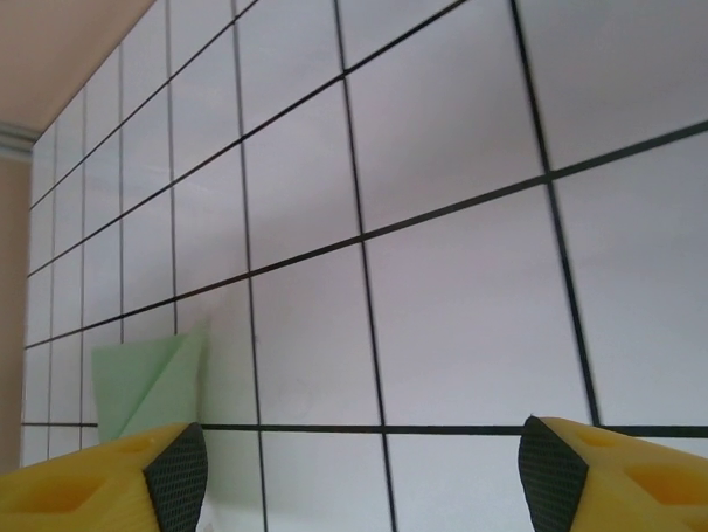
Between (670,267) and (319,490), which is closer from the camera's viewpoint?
(670,267)

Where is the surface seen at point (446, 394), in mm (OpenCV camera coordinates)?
(42, 59, 210)

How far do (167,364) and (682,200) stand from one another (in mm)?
351

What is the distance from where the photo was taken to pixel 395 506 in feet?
0.726

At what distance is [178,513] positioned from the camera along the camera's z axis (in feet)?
0.264

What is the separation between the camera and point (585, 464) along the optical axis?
6.9 centimetres

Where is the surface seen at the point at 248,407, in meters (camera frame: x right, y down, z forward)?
(-0.070, 0.093, 0.301)

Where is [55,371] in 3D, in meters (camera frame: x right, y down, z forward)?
(-0.358, 0.126, 0.544)

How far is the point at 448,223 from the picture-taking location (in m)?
0.218

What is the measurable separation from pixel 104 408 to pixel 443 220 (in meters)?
0.372

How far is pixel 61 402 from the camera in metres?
0.521

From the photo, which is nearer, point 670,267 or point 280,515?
point 670,267

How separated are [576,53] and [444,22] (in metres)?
0.071

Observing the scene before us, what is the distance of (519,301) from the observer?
0.632ft

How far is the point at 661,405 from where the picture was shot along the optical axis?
0.157m

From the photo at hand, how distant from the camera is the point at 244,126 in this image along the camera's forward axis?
33.4cm

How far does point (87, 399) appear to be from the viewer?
0.475 metres

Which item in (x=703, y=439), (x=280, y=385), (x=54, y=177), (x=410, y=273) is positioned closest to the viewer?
(x=703, y=439)

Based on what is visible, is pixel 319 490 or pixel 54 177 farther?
pixel 54 177

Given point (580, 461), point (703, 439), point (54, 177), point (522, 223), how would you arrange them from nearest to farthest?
point (580, 461) → point (703, 439) → point (522, 223) → point (54, 177)

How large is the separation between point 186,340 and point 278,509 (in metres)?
0.148

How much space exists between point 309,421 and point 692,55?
0.791 ft

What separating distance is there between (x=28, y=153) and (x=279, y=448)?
0.687 metres
